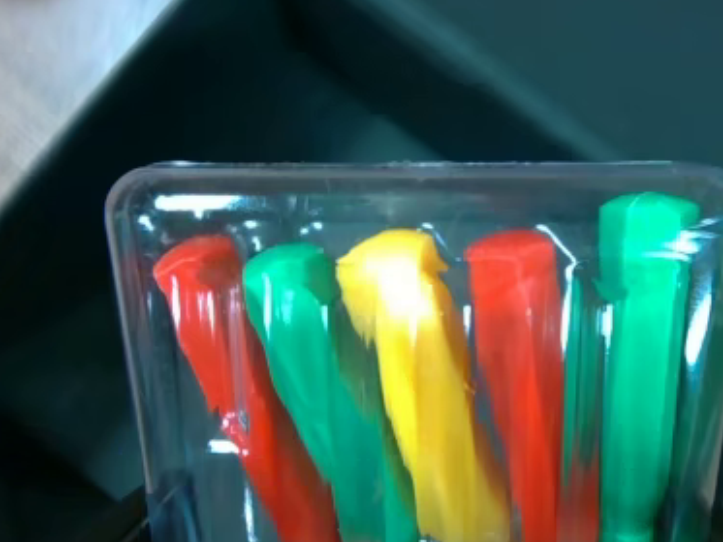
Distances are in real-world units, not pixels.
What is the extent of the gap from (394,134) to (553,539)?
0.188m

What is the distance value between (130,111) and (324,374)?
14.0cm

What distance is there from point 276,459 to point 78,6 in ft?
0.807

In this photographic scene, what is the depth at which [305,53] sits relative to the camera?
0.236 m

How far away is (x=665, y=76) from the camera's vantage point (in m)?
0.173

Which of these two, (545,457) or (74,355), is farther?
(74,355)

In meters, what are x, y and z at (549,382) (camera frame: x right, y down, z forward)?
(0.021, 0.012, 0.068)

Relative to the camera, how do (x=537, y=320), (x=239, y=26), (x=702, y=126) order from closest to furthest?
1. (x=537, y=320)
2. (x=702, y=126)
3. (x=239, y=26)

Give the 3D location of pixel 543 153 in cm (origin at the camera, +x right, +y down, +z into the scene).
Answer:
(5.1, -3.3, 17.2)

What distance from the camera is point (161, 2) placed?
0.256 meters

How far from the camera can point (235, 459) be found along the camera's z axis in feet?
0.248

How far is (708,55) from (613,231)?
0.154m

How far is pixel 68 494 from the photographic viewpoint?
21.7 cm

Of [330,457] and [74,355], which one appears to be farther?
[74,355]

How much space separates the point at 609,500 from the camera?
0.232 feet

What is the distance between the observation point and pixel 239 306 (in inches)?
2.73

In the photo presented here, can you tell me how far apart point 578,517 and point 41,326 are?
0.207m

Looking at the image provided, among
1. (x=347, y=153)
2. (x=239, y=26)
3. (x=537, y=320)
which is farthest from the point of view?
(x=347, y=153)

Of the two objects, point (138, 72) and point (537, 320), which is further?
point (138, 72)

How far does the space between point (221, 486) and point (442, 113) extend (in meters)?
0.151

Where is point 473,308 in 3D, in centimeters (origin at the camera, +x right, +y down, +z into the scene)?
(1.2, 0.4, 6.8)

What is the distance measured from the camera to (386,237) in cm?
6.9

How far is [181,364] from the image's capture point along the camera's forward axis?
0.075 meters
